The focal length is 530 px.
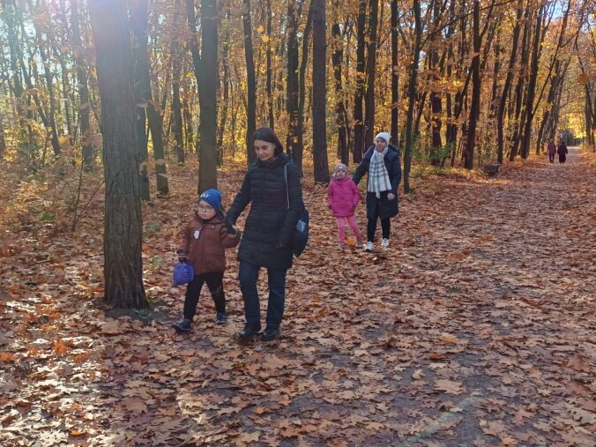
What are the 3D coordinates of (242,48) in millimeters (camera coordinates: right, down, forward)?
(-3004, -9520, 28641)

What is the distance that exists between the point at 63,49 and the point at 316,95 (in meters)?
6.88

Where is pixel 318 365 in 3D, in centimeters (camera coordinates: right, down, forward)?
(20, 140, 520)

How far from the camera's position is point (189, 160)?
31.5 m

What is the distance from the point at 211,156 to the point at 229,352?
216 inches

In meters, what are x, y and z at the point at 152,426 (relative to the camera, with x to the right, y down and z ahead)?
(-1.14, 1.58, 4.11)

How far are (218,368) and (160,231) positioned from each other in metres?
6.78

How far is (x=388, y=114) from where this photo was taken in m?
27.7

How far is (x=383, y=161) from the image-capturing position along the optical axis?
9683 millimetres

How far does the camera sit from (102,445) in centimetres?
385

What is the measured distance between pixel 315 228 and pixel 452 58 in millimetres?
18345

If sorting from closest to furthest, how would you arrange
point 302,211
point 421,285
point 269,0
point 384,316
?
point 302,211 → point 384,316 → point 421,285 → point 269,0

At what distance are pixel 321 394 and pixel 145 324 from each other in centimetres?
256

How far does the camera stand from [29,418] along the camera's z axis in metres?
4.21

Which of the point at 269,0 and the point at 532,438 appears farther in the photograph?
the point at 269,0

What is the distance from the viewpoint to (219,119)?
3529cm

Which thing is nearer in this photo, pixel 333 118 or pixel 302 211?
pixel 302 211

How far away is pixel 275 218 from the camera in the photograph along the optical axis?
5386 mm

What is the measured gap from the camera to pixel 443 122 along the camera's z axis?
2673 centimetres

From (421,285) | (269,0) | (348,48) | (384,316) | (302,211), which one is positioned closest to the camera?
(302,211)

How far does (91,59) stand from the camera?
407 inches

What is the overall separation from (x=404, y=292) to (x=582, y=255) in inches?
153

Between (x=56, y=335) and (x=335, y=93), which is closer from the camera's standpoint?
(x=56, y=335)
